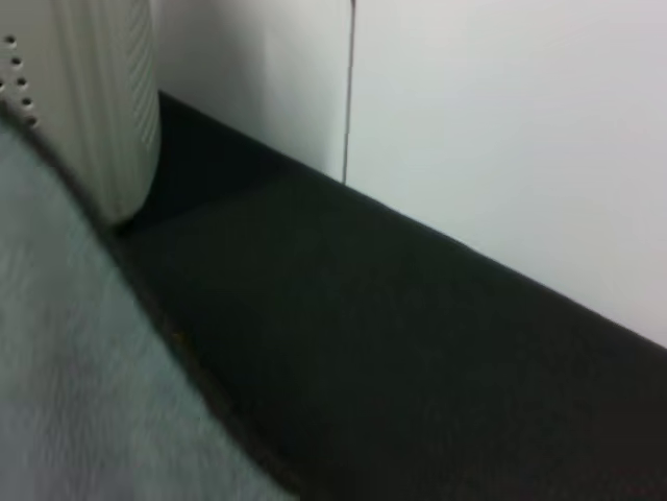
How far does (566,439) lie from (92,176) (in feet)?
0.933

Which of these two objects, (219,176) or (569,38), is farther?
(219,176)

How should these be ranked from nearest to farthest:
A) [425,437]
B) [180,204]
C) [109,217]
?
[425,437] < [109,217] < [180,204]

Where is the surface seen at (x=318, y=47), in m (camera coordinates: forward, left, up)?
(0.451, 0.016, 0.146)

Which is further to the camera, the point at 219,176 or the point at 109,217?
the point at 219,176

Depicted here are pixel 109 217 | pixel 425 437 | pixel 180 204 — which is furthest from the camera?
pixel 180 204

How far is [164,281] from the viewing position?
15.03 inches

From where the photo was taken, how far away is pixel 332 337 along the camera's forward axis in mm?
351

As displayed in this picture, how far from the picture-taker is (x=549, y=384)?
1.083 feet

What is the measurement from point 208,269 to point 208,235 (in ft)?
0.126

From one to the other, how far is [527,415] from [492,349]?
46 millimetres

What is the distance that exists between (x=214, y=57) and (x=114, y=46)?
0.220 metres

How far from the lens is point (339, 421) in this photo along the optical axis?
0.304 metres

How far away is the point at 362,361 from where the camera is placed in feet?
1.108

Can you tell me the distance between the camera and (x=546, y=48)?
1.102ft

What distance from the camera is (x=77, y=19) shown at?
0.308m

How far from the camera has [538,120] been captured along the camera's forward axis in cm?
35.4

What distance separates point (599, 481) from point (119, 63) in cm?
31.3

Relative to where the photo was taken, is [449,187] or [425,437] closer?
[425,437]

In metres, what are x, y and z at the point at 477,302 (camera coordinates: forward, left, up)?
(0.383, -0.083, -0.030)

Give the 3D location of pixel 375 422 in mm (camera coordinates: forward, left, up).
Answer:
(305, -17, -82)

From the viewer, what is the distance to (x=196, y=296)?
0.372m

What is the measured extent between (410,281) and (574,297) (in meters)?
0.099
